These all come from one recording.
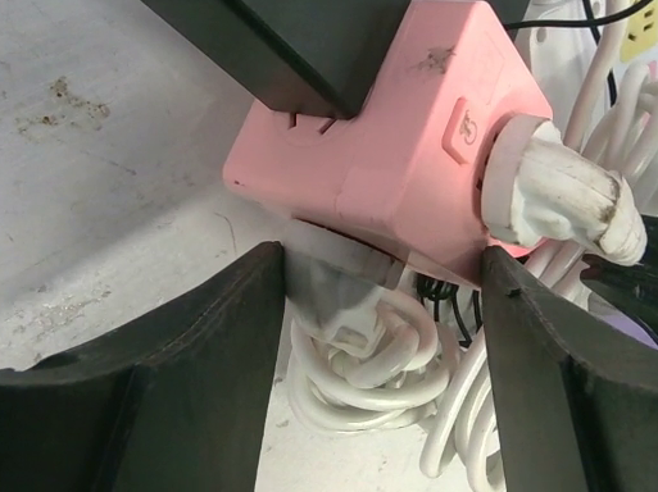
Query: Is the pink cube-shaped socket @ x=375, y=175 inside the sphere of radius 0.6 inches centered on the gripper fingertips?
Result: no
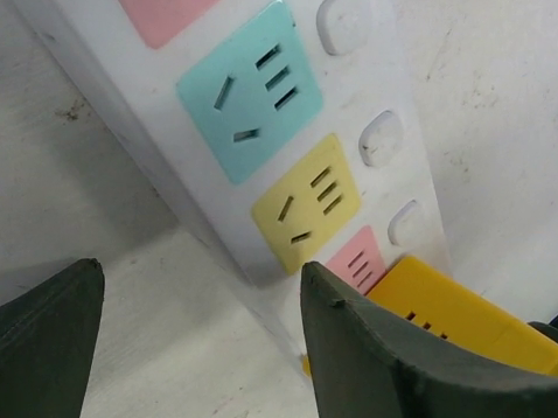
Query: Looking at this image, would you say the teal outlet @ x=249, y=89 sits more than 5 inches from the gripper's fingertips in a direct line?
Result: no
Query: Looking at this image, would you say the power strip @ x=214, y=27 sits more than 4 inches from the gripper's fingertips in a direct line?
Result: no
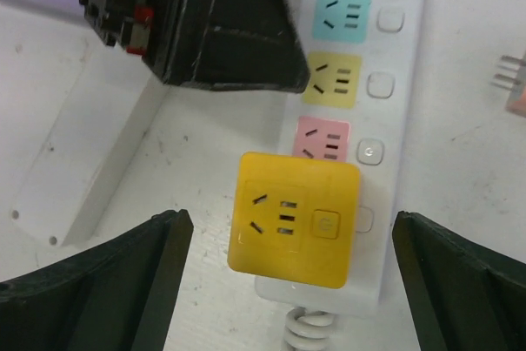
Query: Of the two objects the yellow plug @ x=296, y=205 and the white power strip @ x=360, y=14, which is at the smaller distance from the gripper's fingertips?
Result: the yellow plug
